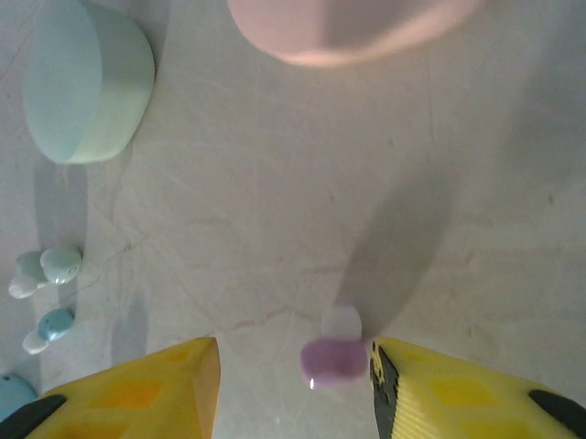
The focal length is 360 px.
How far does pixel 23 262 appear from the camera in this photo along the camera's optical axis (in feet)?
0.642

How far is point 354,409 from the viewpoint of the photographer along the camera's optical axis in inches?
4.65

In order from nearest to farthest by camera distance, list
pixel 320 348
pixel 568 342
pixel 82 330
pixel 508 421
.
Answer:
pixel 508 421 < pixel 568 342 < pixel 320 348 < pixel 82 330

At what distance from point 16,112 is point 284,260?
175 mm

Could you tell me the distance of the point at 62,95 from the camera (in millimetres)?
121

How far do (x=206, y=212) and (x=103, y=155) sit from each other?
0.155 feet

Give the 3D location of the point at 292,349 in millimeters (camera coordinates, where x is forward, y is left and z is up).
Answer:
(126, -1, -45)

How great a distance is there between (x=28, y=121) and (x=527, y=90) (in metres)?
0.163

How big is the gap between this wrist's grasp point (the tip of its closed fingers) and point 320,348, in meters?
0.016

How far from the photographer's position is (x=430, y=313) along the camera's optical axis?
0.098 meters

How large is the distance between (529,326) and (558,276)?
0.046 feet

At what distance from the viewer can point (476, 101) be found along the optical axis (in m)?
0.083

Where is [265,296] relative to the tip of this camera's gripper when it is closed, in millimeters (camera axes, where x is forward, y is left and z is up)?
(35, 10, 8)

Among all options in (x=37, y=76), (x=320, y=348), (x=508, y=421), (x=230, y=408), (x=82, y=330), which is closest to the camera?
(x=508, y=421)

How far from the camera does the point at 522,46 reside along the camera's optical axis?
0.250 feet

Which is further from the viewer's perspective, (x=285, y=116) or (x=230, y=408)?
(x=230, y=408)

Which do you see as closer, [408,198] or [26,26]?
[408,198]

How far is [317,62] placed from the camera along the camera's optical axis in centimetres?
8.2

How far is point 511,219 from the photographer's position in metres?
0.084

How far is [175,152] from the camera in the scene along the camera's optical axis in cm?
13.5

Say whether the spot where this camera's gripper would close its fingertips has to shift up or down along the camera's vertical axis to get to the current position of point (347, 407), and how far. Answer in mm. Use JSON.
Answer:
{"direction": "down", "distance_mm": 27}

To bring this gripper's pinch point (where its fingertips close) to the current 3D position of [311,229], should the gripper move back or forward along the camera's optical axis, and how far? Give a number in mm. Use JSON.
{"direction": "forward", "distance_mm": 19}

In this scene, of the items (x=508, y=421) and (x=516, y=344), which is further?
(x=516, y=344)

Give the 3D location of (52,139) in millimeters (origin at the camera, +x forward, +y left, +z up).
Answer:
(131, 87, 30)

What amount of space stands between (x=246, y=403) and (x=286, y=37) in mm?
133

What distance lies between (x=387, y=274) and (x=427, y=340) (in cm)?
2.1

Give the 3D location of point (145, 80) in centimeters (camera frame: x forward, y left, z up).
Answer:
(12.6, 5.1, 5.0)
